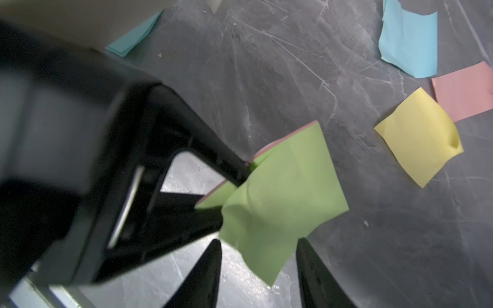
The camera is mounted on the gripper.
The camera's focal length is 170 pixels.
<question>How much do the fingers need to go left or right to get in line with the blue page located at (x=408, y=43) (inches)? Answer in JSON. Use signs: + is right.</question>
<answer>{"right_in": 6.9}</answer>
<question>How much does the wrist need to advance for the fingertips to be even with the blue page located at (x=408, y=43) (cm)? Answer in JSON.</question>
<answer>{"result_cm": 16.6}</answer>
